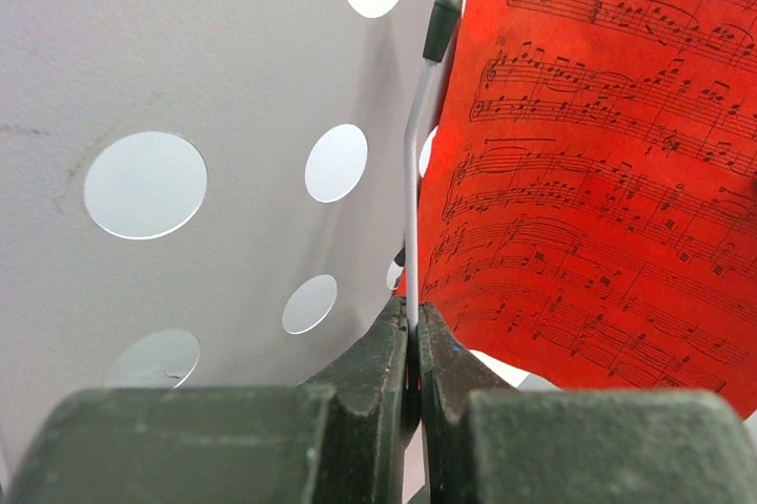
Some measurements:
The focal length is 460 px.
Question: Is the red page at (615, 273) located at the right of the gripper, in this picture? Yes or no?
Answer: yes

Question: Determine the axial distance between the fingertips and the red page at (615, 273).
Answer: approx. 4.4cm

